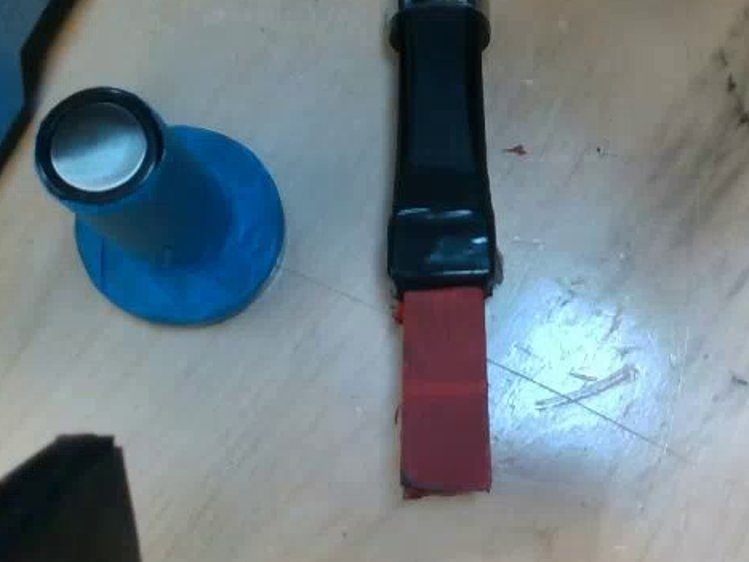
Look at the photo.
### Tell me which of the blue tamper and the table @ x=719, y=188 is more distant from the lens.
the table

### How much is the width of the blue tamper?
approx. 0.048 m

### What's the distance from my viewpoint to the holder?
approx. 0.233 m

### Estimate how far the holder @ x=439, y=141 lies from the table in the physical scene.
approx. 0.078 m

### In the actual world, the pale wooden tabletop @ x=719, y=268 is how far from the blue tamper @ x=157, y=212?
approx. 0.141 m

